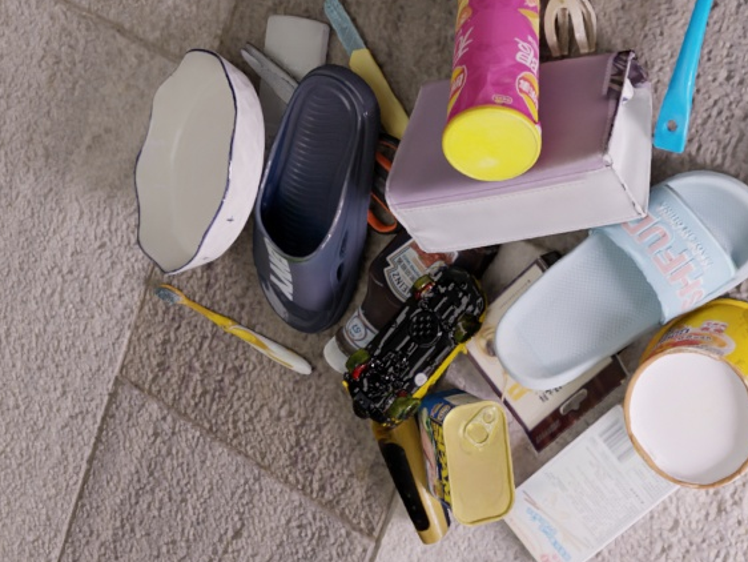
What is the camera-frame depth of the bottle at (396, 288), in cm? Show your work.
Edges: (327, 365), (496, 247)
True span across the view ≈ 18.5 cm
Span in pixels = sqrt((496 - 327)^2 + (365 - 247)^2) = 206 px
Focal length ≈ 1220 px
Depth = focal length * true span / span in pixels = 1220 * 18.5 / 206 = 109.6 cm
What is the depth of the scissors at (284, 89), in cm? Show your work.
Edges: (249, 43), (393, 231)
True span across the view ≈ 21.3 cm
Span in pixels = sqrt((393 - 249)^2 + (231 - 43)^2) = 237 px
Depth = focal length * true span / span in pixels = 1220 * 21.3 / 237 = 109.6 cm
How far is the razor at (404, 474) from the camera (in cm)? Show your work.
Edges: (393, 426), (432, 544)
True span across the view ≈ 11.1 cm
Span in pixels = sqrt((432 - 393)^2 + (544 - 426)^2) = 124 px
Depth = focal length * true span / span in pixels = 1220 * 11.1 / 124 = 109.2 cm
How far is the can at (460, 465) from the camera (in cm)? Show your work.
Edges: (456, 389), (477, 524)
True span across the view ≈ 11.8 cm
Span in pixels = sqrt((477 - 456)^2 + (524 - 389)^2) = 137 px
Depth = focal length * true span / span in pixels = 1220 * 11.8 / 137 = 105.1 cm
